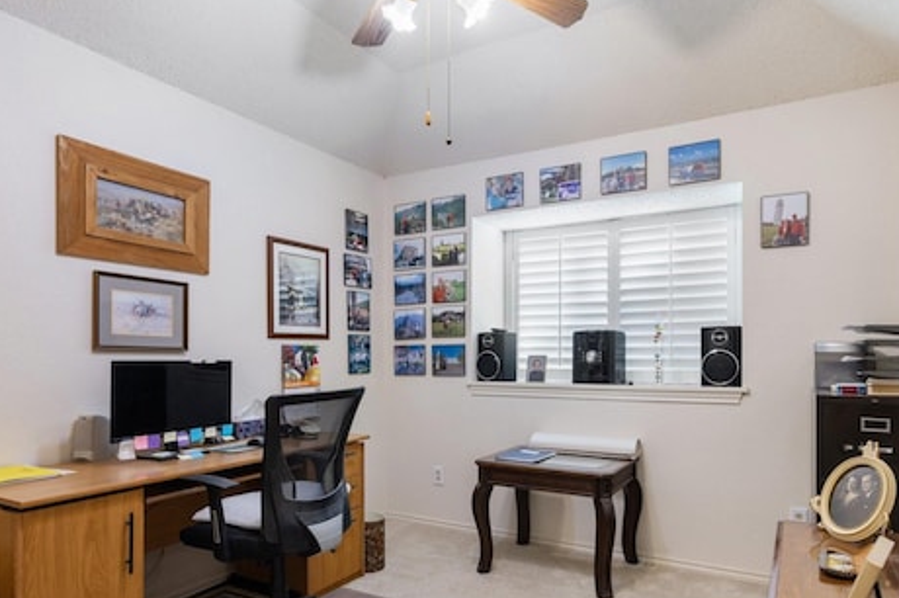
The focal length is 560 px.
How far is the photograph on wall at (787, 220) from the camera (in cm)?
296.3
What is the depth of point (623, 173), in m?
3.363
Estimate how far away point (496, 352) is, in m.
3.805
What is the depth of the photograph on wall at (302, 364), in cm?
349.8
